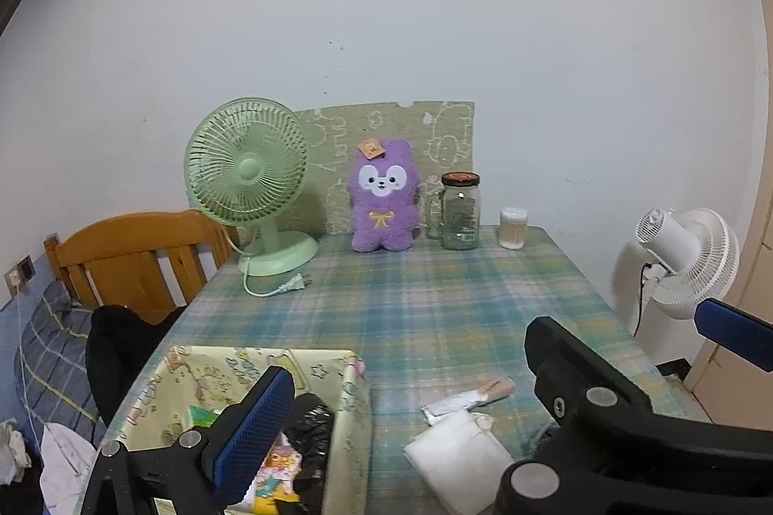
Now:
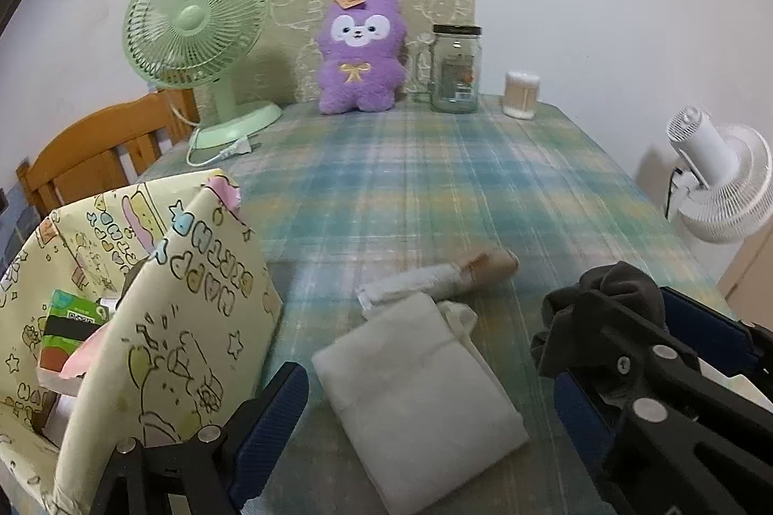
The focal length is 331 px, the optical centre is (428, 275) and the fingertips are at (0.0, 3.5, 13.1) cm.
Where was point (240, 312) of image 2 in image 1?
[366, 427]
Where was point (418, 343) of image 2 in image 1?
[464, 436]
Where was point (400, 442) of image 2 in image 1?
[460, 485]
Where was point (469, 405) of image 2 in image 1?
[494, 466]
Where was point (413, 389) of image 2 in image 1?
[464, 460]
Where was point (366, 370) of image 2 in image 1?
[437, 452]
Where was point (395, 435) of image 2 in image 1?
[457, 482]
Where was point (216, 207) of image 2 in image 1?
[356, 375]
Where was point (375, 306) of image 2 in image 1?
[435, 417]
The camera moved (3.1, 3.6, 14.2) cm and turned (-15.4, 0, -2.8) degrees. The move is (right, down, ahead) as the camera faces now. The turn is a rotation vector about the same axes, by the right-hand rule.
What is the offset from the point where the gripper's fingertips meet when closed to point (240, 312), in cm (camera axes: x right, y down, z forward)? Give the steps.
In image 1: (366, 427)
Lens distortion: too large to triangulate
Depth ≈ 13.6 cm
Right of the camera ≈ -8.8 cm
Down from the camera ≈ 1.7 cm
Offset = (right, down, depth) − fingertips = (-8.8, 1.7, 13.6) − (0.0, 3.5, 13.1) = (-8.8, -1.8, 0.5) cm
Between the fingers? no
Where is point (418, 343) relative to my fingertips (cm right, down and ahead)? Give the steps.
In image 1: (464, 436)
Lens distortion: too large to triangulate
Depth ≈ 14.8 cm
Right of the camera = (x − centre x) × depth / focal length = (418 − 428) × 14.8 / 331 = -0.4 cm
Down from the camera = (y − centre y) × depth / focal length = (343 − 275) × 14.8 / 331 = 3.0 cm
Offset = (right, down, depth) − fingertips = (-0.4, 3.0, 14.8) − (0.0, 3.5, 13.1) = (-0.4, -0.5, 1.7) cm
Between the fingers? no
